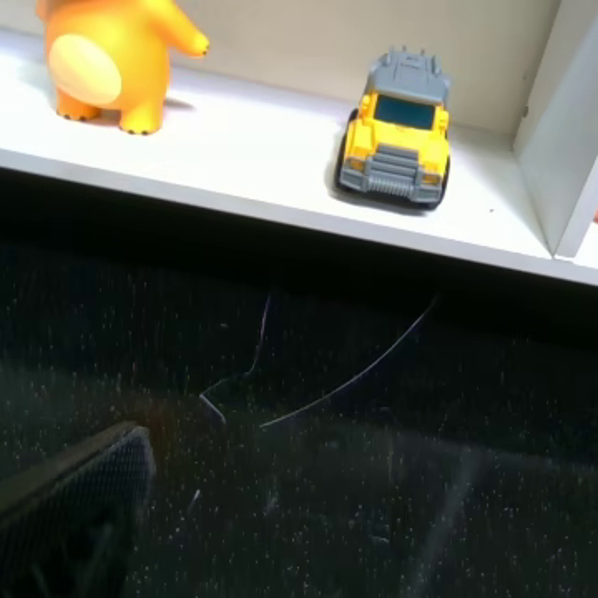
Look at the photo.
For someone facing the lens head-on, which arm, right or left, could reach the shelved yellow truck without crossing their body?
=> left
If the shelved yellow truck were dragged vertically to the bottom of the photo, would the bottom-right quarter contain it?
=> yes
